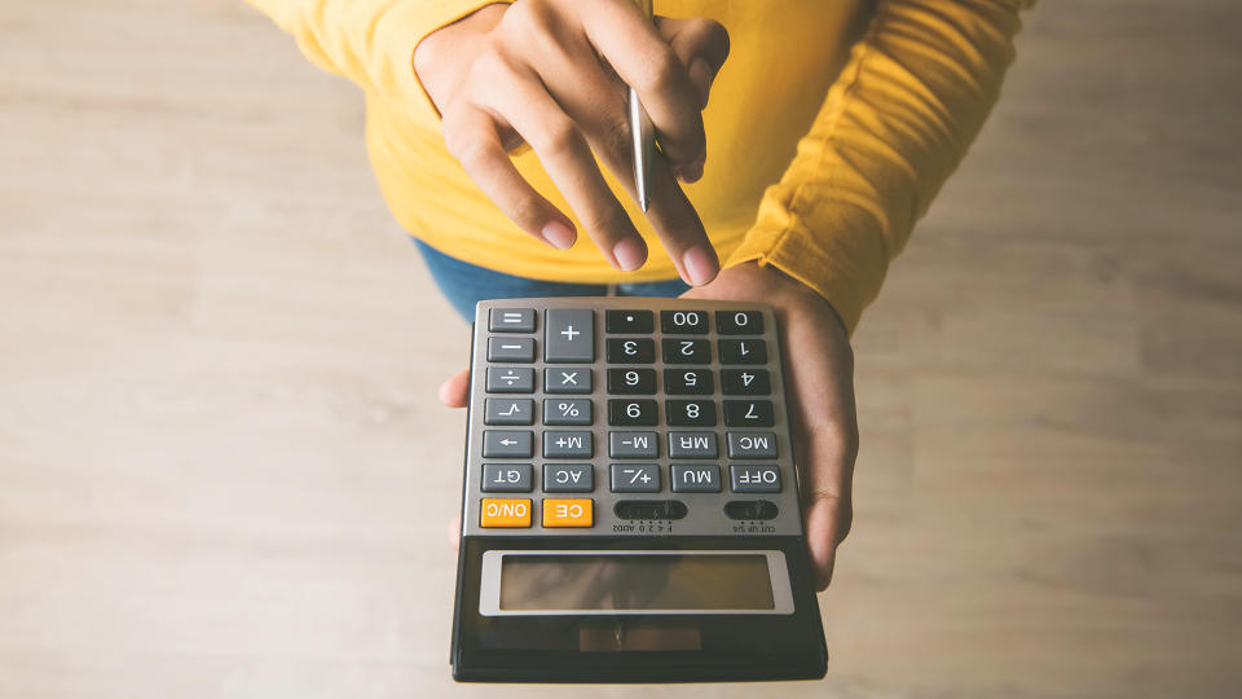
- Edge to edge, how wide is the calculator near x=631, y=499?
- ~146 millimeters
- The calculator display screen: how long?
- ~112 millimeters
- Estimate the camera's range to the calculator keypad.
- ~532 millimeters
